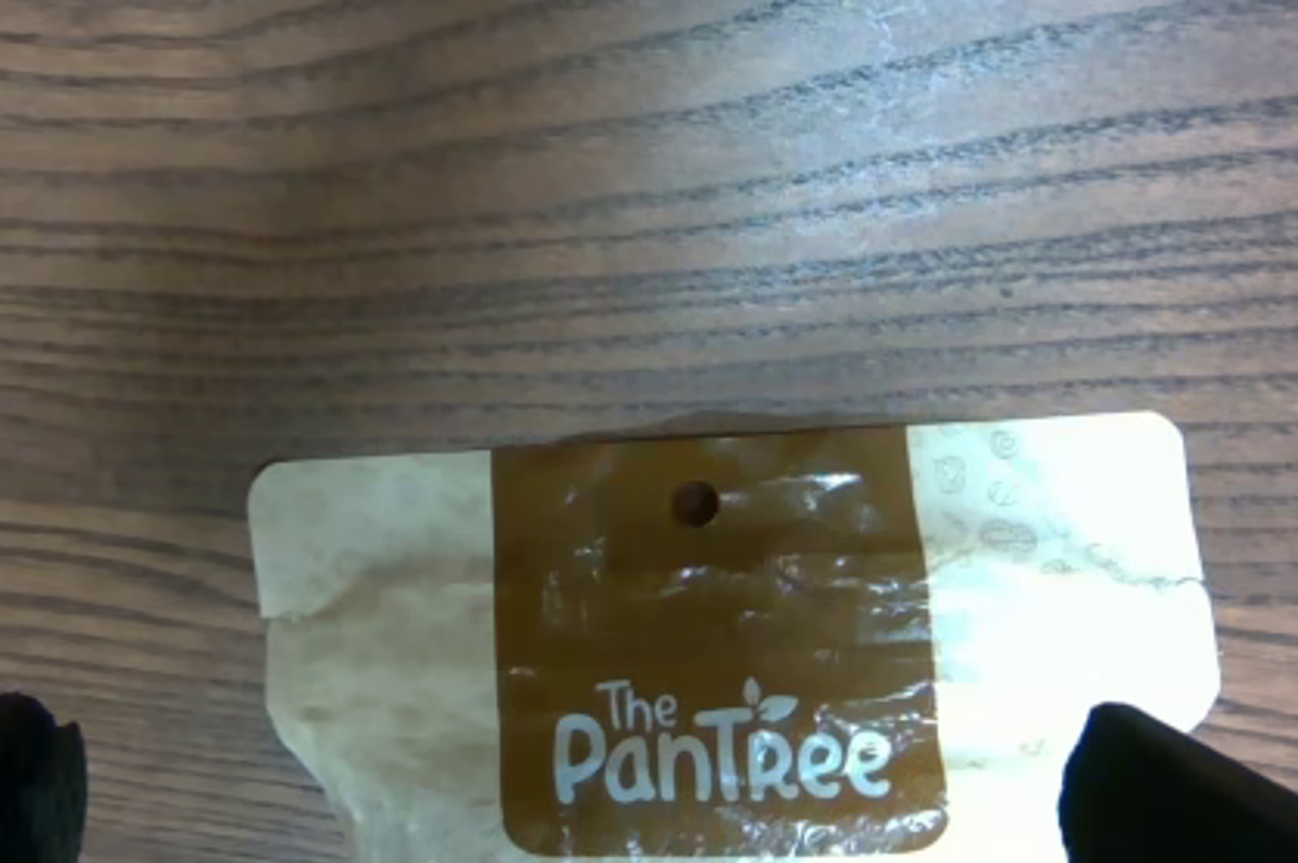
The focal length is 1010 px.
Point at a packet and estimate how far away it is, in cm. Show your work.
Pixel: (687, 678)
Opposite edges: (276, 726), (1216, 676)
Size in pixels = √((1216 - 276)² + (726 - 676)²) = 941 px
Physical size ≈ 15.9 cm
Depth = focal length · physical size / size in pixels = 1010 · 15.9 / 941 = 17.1 cm
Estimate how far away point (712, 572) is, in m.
0.164
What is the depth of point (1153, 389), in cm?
16.2
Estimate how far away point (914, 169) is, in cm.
15.6
